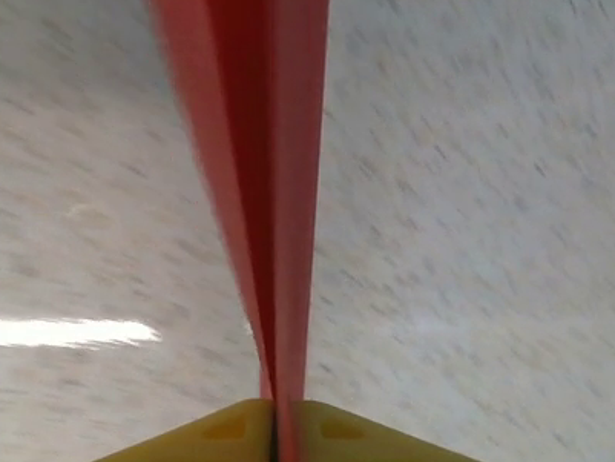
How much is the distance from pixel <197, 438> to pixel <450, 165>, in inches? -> approximately 5.4in
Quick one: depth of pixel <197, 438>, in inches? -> approximately 3.0in
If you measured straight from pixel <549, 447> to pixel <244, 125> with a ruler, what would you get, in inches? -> approximately 7.6in
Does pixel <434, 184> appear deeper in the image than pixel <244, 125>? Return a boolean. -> true
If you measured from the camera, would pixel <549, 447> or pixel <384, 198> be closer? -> pixel <384, 198>
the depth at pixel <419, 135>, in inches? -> approximately 7.2in
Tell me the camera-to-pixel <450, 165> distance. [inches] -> approximately 7.5in
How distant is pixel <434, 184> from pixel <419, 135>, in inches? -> approximately 0.7in
